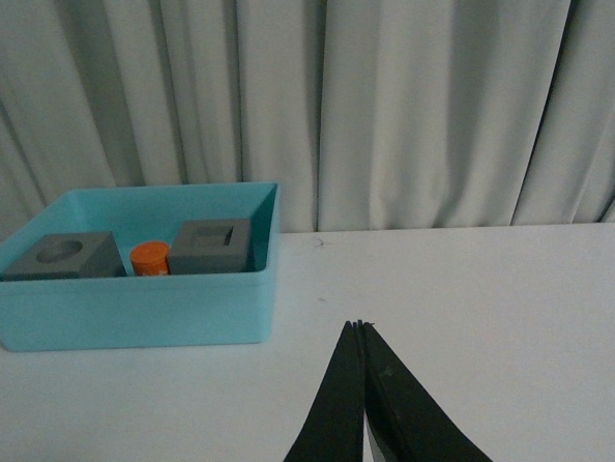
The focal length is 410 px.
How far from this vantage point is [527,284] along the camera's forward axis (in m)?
0.548

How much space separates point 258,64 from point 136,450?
0.452 metres

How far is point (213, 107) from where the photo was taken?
559 mm

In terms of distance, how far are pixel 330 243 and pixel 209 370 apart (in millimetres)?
287

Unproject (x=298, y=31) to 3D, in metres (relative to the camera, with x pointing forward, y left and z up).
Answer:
(0.522, 0.011, 0.252)

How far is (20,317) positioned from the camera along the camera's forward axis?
43.0cm

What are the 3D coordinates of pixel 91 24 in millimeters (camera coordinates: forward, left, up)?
(526, 276, 264)

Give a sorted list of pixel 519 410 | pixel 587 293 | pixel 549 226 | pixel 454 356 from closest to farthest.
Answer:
1. pixel 519 410
2. pixel 454 356
3. pixel 587 293
4. pixel 549 226

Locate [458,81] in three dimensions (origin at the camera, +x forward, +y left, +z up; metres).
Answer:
(0.563, -0.205, 0.204)

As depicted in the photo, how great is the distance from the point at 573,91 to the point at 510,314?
311mm

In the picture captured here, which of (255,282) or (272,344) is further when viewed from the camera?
(272,344)

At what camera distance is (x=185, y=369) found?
438 millimetres

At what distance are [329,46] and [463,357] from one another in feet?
1.321

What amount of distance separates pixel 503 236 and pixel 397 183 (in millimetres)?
193

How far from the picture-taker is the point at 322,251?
2.069 ft

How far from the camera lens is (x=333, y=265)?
1.958ft

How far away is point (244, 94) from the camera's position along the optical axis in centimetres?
55.2

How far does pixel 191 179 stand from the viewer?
24.61 inches

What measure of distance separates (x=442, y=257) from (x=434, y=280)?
6.1cm

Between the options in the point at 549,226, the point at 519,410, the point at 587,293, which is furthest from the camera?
the point at 549,226

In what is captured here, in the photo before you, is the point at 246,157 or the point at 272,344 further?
the point at 246,157

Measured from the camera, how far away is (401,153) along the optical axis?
61.7cm

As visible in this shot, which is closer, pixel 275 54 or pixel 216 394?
pixel 216 394
